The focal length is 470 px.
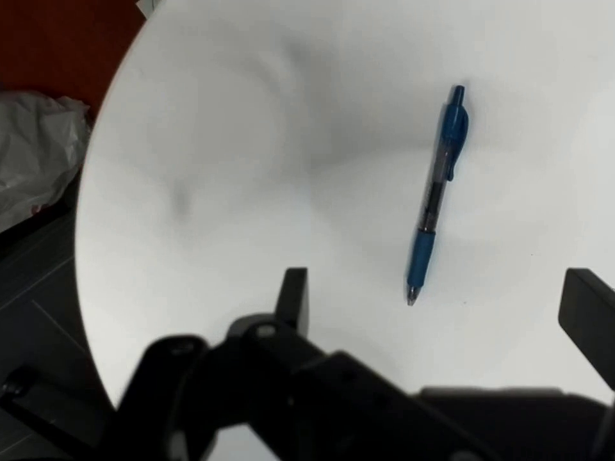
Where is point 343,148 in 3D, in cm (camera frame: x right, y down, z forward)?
(2.1, -4.8, 27.4)

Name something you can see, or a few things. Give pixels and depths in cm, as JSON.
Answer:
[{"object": "pen", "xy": [434, 196], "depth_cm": 26.7}]

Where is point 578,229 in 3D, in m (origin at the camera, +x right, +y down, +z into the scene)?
(0.162, -0.001, 0.269)

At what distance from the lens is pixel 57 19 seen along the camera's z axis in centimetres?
99.9

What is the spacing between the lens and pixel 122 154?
0.964 feet

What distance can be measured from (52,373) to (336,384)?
1.500 meters

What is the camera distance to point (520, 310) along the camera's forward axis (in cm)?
29.1

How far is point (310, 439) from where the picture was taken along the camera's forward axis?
98 mm

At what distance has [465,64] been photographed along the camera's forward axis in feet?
0.815

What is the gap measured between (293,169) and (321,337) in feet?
0.380

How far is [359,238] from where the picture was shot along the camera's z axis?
0.291 m

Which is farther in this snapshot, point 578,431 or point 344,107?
point 344,107

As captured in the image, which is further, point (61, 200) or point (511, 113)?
point (61, 200)

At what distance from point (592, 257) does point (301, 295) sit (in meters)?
0.222

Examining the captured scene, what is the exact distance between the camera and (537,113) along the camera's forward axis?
25.1 cm

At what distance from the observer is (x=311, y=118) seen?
0.886ft

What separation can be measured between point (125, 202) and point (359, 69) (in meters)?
0.166

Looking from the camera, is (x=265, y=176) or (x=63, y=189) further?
(x=63, y=189)
